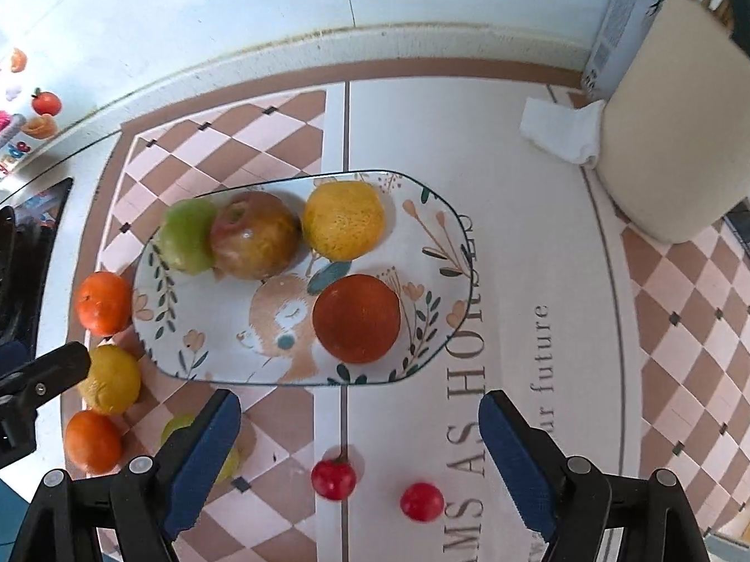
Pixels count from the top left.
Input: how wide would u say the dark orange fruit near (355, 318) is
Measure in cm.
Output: About 5.2 cm.
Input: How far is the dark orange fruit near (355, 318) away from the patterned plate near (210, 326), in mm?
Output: About 134 mm apart.
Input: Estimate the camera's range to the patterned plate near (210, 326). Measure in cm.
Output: The depth is 25.7 cm.
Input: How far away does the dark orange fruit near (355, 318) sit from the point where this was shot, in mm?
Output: Somewhere near 193 mm.
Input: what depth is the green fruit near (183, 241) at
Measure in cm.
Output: Roughly 22.6 cm.
